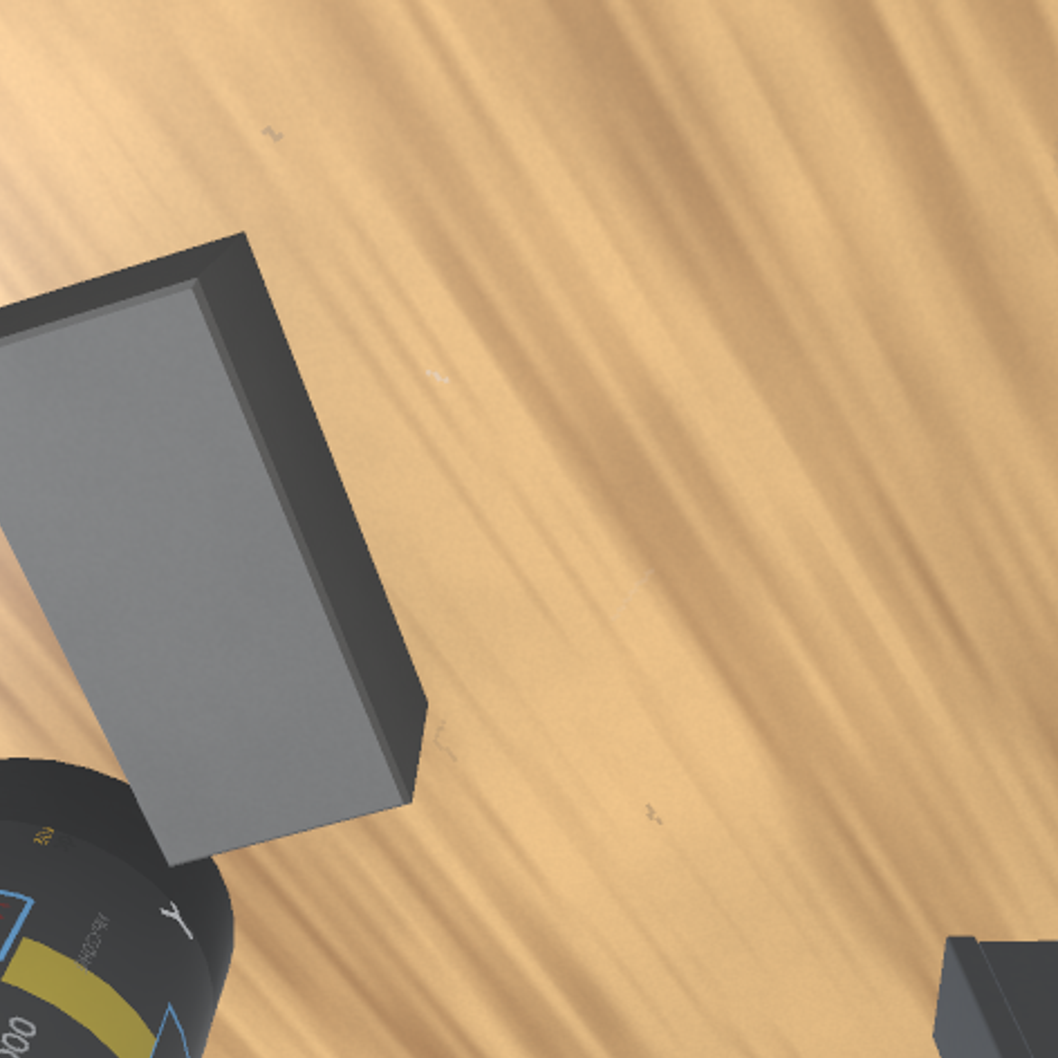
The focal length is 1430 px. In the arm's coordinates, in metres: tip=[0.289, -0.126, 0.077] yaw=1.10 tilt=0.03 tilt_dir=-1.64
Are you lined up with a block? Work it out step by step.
Block: pixel (191, 548)
Going straight down, the gripper lands at: (455, 542)
Gap right in the image ≈ -0.028 m
Gap up in the image ≈ 0.011 m
Image right, in the arm's axes = (cos(yaw), sin(yaw)) = (cos(1.10), sin(1.10)) = (0.454, 0.891)
Image up, in the arm's axes = (-sin(yaw), cos(yaw)) = (-0.891, 0.454)
Move = gap right × image right + gap up × image up = -0.028 × (0.454, 0.891) + 0.011 × (-0.891, 0.454) = (-0.023, -0.020) m
Goal = tip + move = (0.289, -0.126) + (-0.023, -0.020) = (0.266, -0.146) m
Length of the move = √((-0.023)² + (-0.020)²) = 0.030 m
Lined up (within 0.02 m)? 0.030 ≥ 0.02, so no
